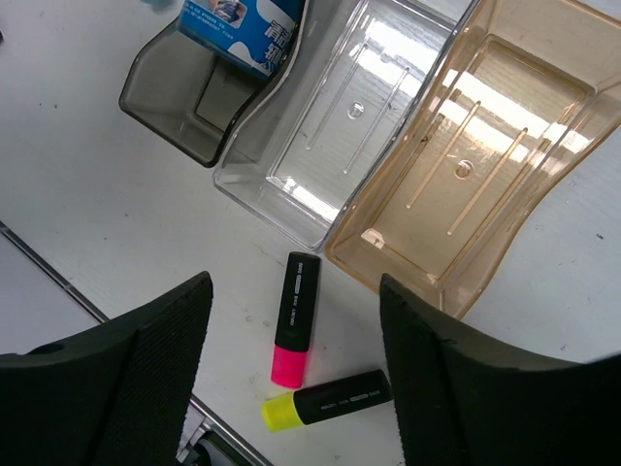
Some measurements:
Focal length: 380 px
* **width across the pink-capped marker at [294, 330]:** 2.6 centimeters
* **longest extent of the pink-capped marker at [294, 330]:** 10.5 centimeters
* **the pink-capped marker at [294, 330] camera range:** 28.4 centimeters
